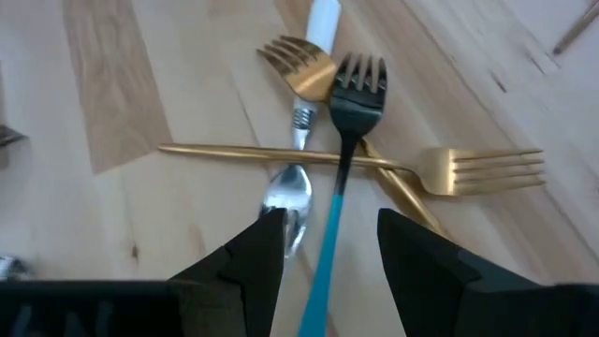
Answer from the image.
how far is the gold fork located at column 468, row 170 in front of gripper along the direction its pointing about 4.8 cm
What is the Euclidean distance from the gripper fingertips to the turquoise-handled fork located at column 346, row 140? about 5.4 cm
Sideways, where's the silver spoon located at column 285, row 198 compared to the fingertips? left: 2.0 cm
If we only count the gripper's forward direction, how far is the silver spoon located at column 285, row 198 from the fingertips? about 4.2 cm
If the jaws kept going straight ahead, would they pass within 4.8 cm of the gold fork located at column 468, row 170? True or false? false
